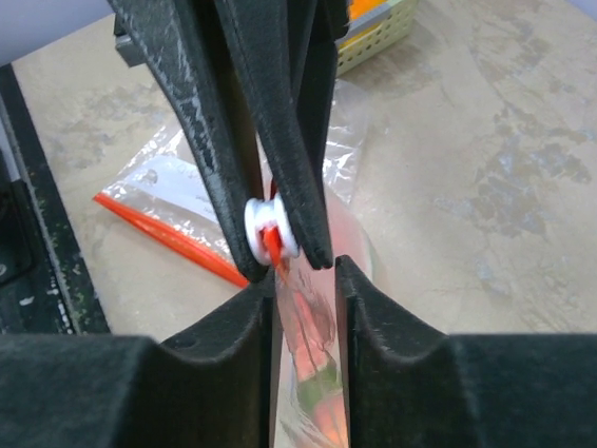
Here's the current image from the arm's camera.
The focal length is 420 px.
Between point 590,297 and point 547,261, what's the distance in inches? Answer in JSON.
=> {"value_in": 2}
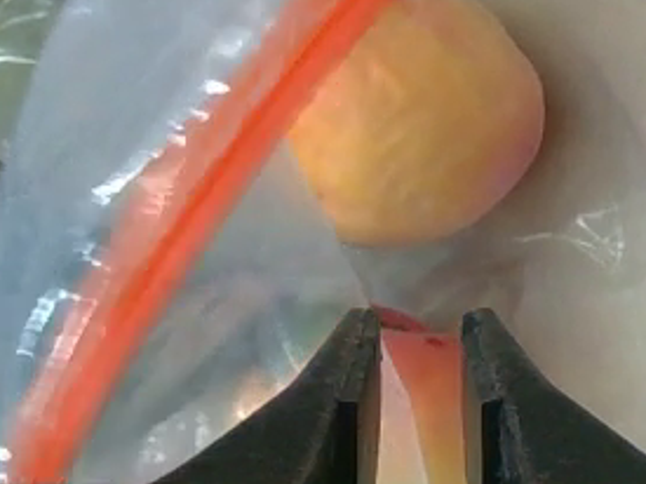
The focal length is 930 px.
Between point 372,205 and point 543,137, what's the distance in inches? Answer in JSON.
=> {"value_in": 2}
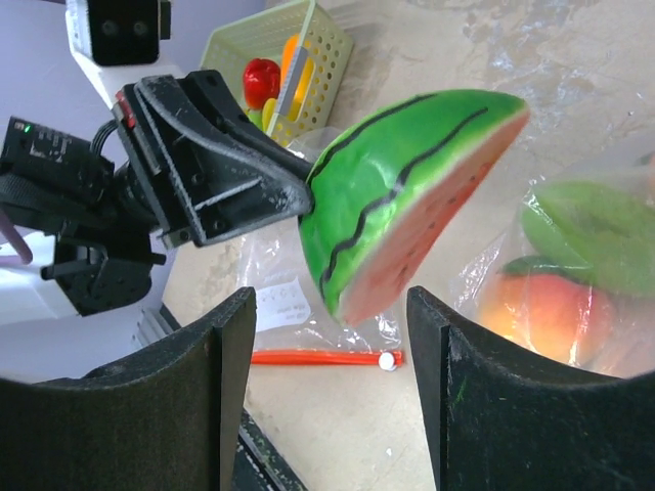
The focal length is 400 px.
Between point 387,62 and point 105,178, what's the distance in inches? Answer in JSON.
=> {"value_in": 13}
